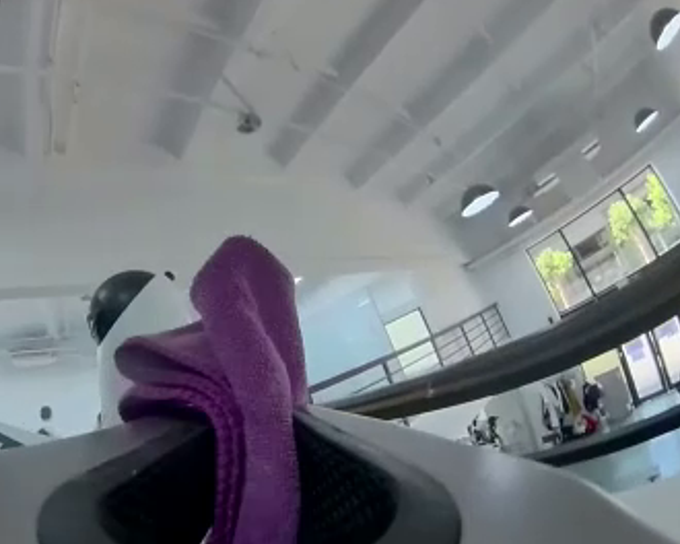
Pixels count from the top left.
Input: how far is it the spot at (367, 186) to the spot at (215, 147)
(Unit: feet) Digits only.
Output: 9.6
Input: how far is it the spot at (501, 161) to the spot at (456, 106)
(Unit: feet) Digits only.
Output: 6.3
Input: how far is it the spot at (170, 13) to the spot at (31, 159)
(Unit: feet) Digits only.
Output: 5.9
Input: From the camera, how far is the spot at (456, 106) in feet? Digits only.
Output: 13.9
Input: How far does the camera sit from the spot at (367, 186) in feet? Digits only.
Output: 17.8
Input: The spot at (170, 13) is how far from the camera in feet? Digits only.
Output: 5.4
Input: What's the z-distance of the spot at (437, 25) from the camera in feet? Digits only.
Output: 10.0
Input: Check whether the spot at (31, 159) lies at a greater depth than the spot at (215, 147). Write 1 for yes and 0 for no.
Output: 0
